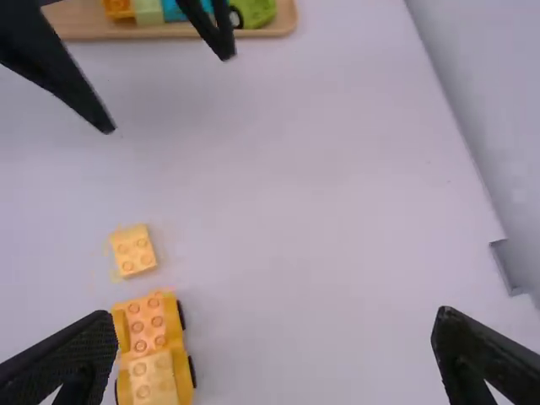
1. If I want a cropped picture showing the green car without the block at (x=132, y=245), should I cut from the right or left side?
left
2. Moving sideways at a steady speed, the brown wooden tray at (x=78, y=20) would exit the picture quickest by heading which way, right or left?
left
3. Which of the green car or the block at (x=132, y=245) has the larger y coordinate if y increases downward in the image?
the block
4. Starting at the block at (x=132, y=245) and applying the offset to the green car twice, on which side of the green car do you land, right or left?
right
5. Imagine arms parked at each side of the frame. Which arm, right or left, would need to stretch more to reach the brown wooden tray at (x=78, y=20)?
right
6. Scanning the photo bottom row first and moving up, which gets encountered later, the block at (x=132, y=245) or the green car?
the green car
